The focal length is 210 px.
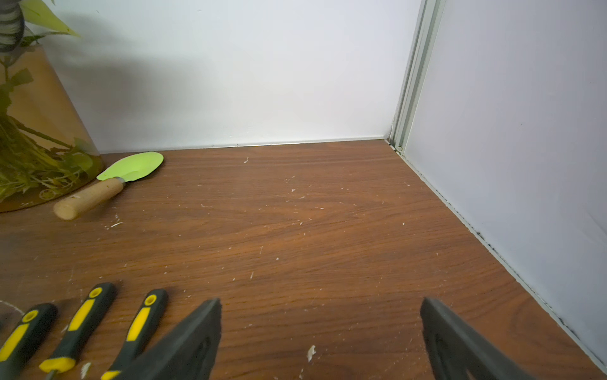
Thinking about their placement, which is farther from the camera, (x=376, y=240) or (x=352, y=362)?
(x=376, y=240)

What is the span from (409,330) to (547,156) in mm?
242

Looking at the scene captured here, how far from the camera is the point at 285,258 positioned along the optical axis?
0.814 feet

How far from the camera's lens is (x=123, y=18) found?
13.57 inches

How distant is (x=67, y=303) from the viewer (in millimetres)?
205

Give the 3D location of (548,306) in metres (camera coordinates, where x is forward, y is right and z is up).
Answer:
(0.244, 0.274, -0.124)

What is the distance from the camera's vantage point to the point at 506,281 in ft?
0.76

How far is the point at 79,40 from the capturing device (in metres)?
0.35

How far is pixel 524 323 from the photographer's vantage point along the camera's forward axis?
0.643 ft

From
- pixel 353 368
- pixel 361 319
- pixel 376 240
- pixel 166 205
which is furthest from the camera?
pixel 166 205

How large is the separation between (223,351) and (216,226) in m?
0.15

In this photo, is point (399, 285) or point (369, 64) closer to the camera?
point (399, 285)

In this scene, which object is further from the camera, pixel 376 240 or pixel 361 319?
pixel 376 240

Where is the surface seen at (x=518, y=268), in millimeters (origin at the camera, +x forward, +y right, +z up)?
(277, 271, -93)

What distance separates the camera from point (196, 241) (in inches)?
10.47

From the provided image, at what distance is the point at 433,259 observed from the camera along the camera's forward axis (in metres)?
0.25

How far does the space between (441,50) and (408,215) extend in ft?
0.94

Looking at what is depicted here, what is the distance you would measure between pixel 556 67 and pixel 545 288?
231 mm

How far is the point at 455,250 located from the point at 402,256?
70 mm

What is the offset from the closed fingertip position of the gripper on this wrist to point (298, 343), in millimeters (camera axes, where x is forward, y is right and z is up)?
(86, -16, -69)

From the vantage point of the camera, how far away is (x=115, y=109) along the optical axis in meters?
0.41

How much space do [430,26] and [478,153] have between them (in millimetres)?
242

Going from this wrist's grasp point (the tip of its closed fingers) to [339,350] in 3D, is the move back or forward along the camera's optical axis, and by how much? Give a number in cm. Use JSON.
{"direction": "forward", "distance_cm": 8.3}

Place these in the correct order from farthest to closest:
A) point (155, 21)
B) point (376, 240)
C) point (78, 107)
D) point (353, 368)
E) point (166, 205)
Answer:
point (78, 107) > point (155, 21) > point (166, 205) > point (376, 240) > point (353, 368)

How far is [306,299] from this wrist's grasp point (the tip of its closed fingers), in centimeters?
12.7

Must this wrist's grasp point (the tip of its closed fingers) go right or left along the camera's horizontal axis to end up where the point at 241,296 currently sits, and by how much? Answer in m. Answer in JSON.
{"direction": "left", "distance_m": 0.075}

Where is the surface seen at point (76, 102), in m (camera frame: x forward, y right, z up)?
(0.389, -0.429, 0.152)
